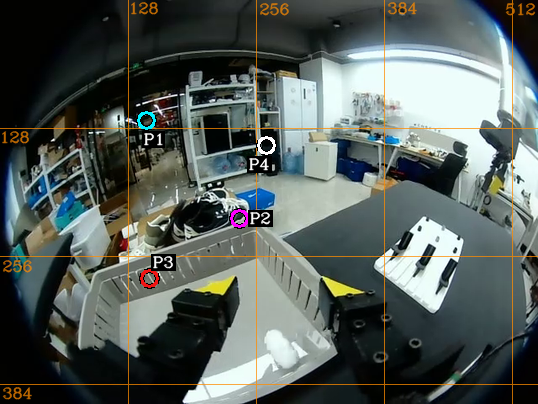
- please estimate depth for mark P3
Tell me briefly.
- Depth: 0.22 metres.
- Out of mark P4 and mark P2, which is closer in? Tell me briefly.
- Mark P2, it seems.
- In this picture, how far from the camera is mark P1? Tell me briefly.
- About 3.16 metres from the camera.
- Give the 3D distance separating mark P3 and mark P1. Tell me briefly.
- I'd say 5.10 metres.
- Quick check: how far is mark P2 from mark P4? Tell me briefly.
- Roughly 2.77 metres in a straight line.
